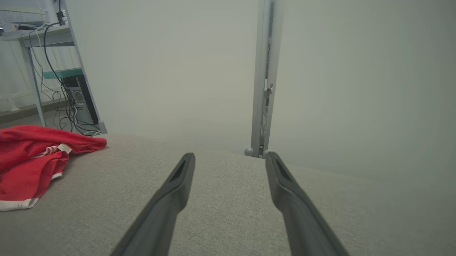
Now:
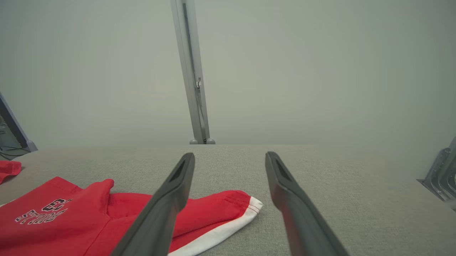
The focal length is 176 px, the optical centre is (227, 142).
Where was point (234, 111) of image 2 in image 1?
[304, 125]
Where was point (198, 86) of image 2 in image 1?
[267, 93]
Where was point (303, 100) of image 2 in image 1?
[397, 125]
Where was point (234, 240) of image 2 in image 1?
out of view
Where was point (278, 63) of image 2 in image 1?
[374, 77]
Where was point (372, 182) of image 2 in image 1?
out of view
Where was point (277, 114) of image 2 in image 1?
[358, 137]
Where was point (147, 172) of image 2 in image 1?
[212, 186]
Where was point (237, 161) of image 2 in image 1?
[319, 196]
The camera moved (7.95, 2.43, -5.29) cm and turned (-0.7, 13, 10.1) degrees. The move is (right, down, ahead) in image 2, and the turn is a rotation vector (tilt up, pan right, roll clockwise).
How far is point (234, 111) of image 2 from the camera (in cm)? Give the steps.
In image 1: (304, 125)
Lens distortion: small
With the camera's turn undone = (304, 125) rotated by (0.7, -13, -10.1) degrees = (256, 115)
Parallax in x = 256 - 234 = 22 px
Pixels from centre = 256 - 227 = 29 px
Depth = (focal length * move right - pixels from centre * move ahead) / parallax = (176 * 7.95 - 29 * (-5.29)) / 22 = (1399.2 - (-153.41)) / 22 = 1552.61 / 22 = 70.6 cm
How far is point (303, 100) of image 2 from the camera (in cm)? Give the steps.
In image 1: (397, 125)
Lens distortion: too large to triangulate
Depth by eye ≈ 64.9 cm
